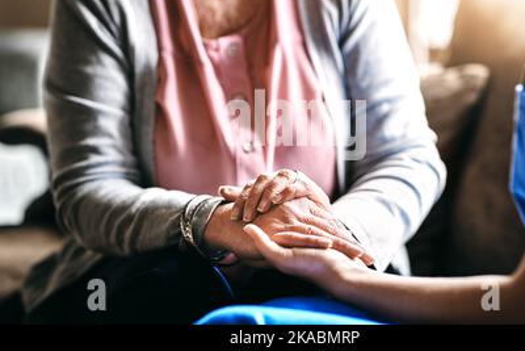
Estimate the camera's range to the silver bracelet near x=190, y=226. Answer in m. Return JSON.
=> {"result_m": 1.31}
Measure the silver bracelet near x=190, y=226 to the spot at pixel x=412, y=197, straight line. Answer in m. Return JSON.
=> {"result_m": 0.27}
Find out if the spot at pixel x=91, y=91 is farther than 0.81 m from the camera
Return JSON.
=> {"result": true}
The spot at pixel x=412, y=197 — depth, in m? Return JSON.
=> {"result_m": 1.39}
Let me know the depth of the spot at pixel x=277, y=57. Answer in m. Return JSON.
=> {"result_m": 1.41}
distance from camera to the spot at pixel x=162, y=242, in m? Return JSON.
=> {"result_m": 1.34}
